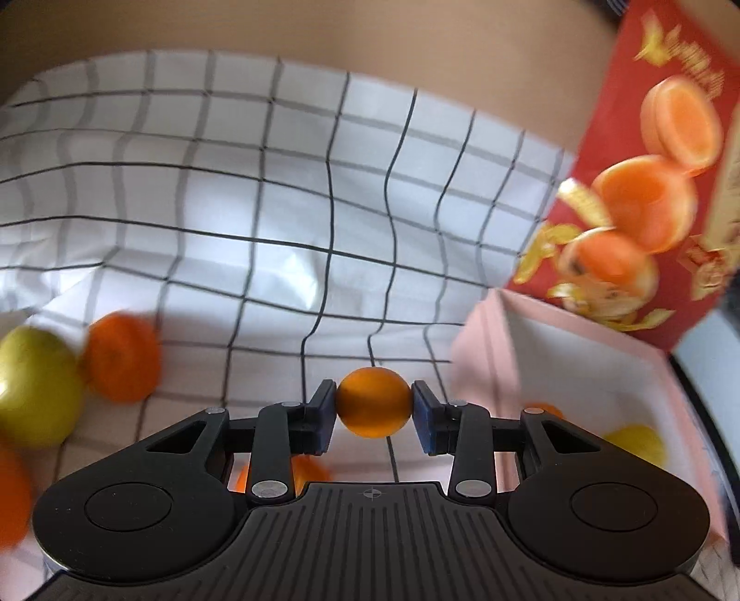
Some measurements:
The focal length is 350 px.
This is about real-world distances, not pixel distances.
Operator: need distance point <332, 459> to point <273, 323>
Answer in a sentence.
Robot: As the crow flies, point <332, 459> to point <273, 323> is 8.6 cm.
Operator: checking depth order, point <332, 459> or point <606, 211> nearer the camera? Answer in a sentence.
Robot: In this photo, of point <332, 459> and point <606, 211>, the one closer to the camera is point <332, 459>.
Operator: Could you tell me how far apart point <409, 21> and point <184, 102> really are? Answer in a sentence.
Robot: The distance of point <409, 21> from point <184, 102> is about 16.3 cm.
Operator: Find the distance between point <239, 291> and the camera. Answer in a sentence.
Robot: From the viewpoint of this photo, point <239, 291> is 19.1 cm away.
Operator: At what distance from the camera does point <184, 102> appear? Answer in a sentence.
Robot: The image puts point <184, 102> at a depth of 18.4 cm.
